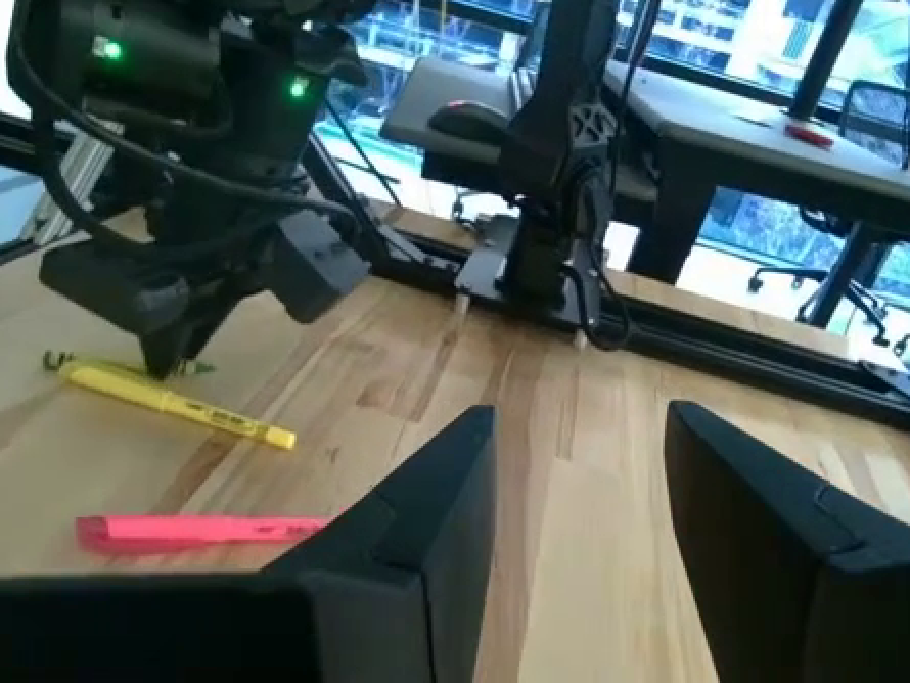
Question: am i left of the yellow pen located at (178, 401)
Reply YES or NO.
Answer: NO

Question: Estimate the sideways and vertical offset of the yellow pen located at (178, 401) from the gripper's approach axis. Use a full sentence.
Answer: To center the yellow pen located at (178, 401) on the tool axis, the gripper moves 0.203 meters left and 0.121 meters down.

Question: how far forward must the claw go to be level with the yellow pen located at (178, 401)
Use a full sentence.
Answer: The gripper's remaining advance to be level with the yellow pen located at (178, 401) is 0.240 meters.

